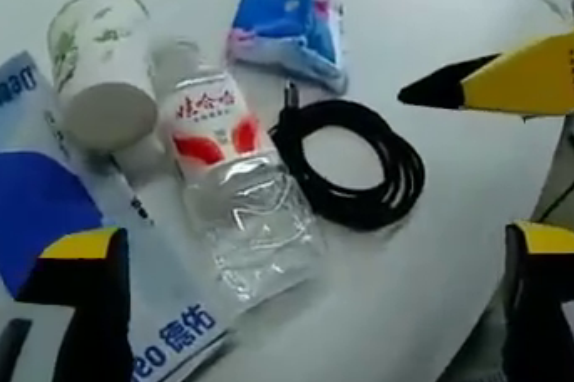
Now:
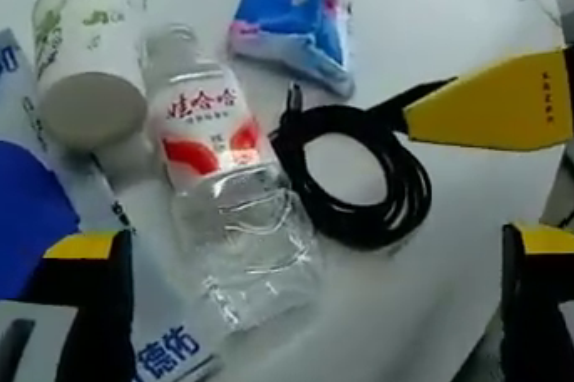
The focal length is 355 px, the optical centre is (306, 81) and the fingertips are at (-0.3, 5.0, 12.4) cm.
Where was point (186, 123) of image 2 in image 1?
[192, 121]
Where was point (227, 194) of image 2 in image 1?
[232, 181]
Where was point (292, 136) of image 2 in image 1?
[290, 130]
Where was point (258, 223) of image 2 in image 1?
[261, 204]
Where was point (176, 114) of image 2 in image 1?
[183, 115]
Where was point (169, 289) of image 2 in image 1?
[186, 272]
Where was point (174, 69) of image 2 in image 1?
[180, 76]
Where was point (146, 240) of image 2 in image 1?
[163, 230]
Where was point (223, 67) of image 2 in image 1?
[224, 72]
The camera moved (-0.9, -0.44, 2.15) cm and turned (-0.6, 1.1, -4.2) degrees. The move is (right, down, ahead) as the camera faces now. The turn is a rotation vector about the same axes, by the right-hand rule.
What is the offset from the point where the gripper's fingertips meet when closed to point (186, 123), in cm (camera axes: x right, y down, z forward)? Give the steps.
In image 1: (192, 121)
Lens distortion: small
With the camera's turn undone = (192, 121) rotated by (0.6, -1.1, 4.2) degrees = (182, 109)
Disparity in y = 109 − 123 = -14 px
Pixels from centre = 109 − 81 = 28 px
Depth = (focal length × move down − pixels from centre × move ahead) / disparity = (355 × (-0.44) − 28 × 2.15) / (-14) = (-156.2 − 60.2) / (-14) = -216.4 / (-14) = 15.5 cm
Right of the camera ≈ -5.4 cm
Down from the camera ≈ 1.9 cm
From the fingertips = (right, down, depth) − fingertips = (-5.4, 1.9, 15.5) − (-0.3, 5.0, 12.4) = (-5.1, -3.1, 3.1) cm
Between the fingers? no
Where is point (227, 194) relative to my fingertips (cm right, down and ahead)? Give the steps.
In image 1: (232, 181)
Lens distortion: small
With the camera's turn undone = (232, 181) rotated by (0.6, -1.1, 4.2) degrees = (218, 171)
Disparity in y = 171 − 194 = -23 px
Pixels from centre = 171 − 81 = 90 px
Depth = (focal length × move down − pixels from centre × move ahead) / disparity = (355 × (-0.44) − 90 × 2.15) / (-23) = (-156.2 − 193.5) / (-23) = -349.7 / (-23) = 15.2 cm
Right of the camera ≈ -3.6 cm
Down from the camera ≈ 5.1 cm
From the fingertips = (right, down, depth) − fingertips = (-3.6, 5.1, 15.2) − (-0.3, 5.0, 12.4) = (-3.3, 0.1, 2.8) cm
Between the fingers? no
